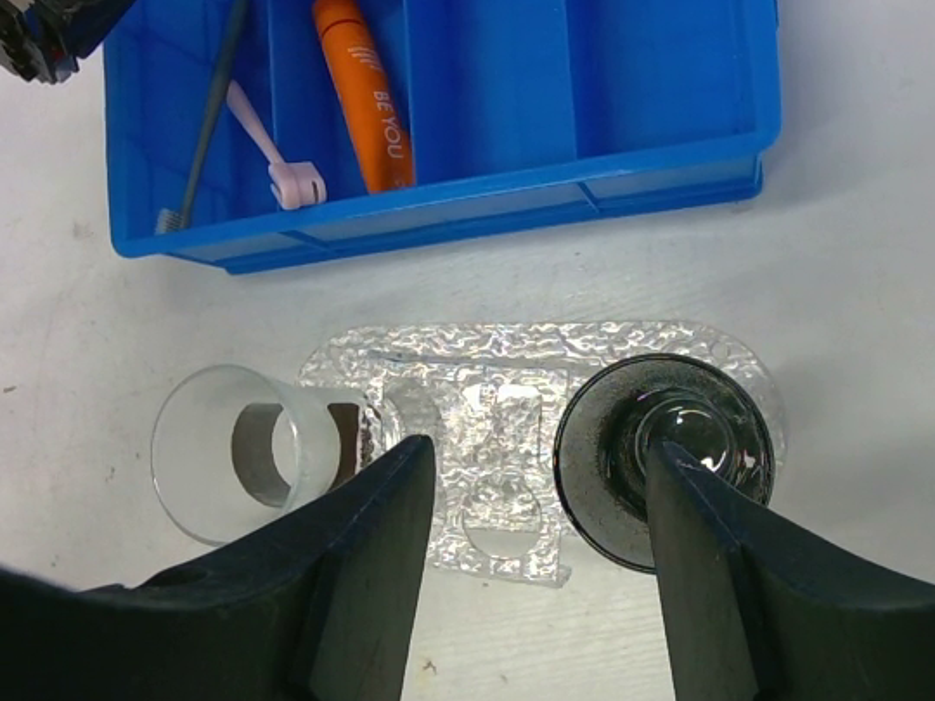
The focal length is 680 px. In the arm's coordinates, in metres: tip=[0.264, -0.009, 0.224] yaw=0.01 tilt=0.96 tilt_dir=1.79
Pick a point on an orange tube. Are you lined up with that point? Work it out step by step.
Orange tube: at (383, 146)
Going straight down, the gripper lands at: (659, 427)
Offset right in the image ≈ -0.148 m
Offset up in the image ≈ 0.155 m
Image right, in the arm's axes = (cos(yaw), sin(yaw)) = (cos(0.01), sin(0.01)) = (1.000, 0.010)
Image up, in the arm's axes = (-sin(yaw), cos(yaw)) = (-0.010, 1.000)
Move = offset right · image right + offset up · image up = -0.148 · (1.000, 0.010) + 0.155 · (-0.010, 1.000) = (-0.150, 0.154) m
Goal = tip + move = (0.264, -0.009) + (-0.150, 0.154) = (0.114, 0.145) m
Distance to move = √((-0.150)² + 0.154²) = 0.215 m
Lined up (within 0.02 m)? 0.215 ≥ 0.02, so no
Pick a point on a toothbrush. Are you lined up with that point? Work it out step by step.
Toothbrush: at (298, 187)
Going straight down, the gripper lands at: (659, 427)
Offset right in the image ≈ -0.159 m
Offset up in the image ≈ 0.114 m
Image right, in the arm's axes = (cos(yaw), sin(yaw)) = (cos(0.01), sin(0.01)) = (1.000, 0.010)
Image up, in the arm's axes = (-sin(yaw), cos(yaw)) = (-0.010, 1.000)
Move = offset right · image right + offset up · image up = -0.159 · (1.000, 0.010) + 0.114 · (-0.010, 1.000) = (-0.160, 0.112) m
Goal = tip + move = (0.264, -0.009) + (-0.160, 0.112) = (0.104, 0.103) m
Distance to move = √((-0.160)² + 0.112²) = 0.195 m
Lined up (within 0.02 m)? 0.195 ≥ 0.02, so no
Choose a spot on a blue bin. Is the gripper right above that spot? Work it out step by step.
Blue bin: at (572, 89)
Going straight down, the gripper lands at: (659, 427)
Offset right in the image ≈ -0.034 m
Offset up in the image ≈ 0.165 m
Image right, in the arm's axes = (cos(yaw), sin(yaw)) = (cos(0.01), sin(0.01)) = (1.000, 0.010)
Image up, in the arm's axes = (-sin(yaw), cos(yaw)) = (-0.010, 1.000)
Move = offset right · image right + offset up · image up = -0.034 · (1.000, 0.010) + 0.165 · (-0.010, 1.000) = (-0.036, 0.165) m
Goal = tip + move = (0.264, -0.009) + (-0.036, 0.165) = (0.228, 0.156) m
Distance to move = √((-0.036)² + 0.165²) = 0.169 m
Lined up (within 0.02 m)? 0.169 ≥ 0.02, so no
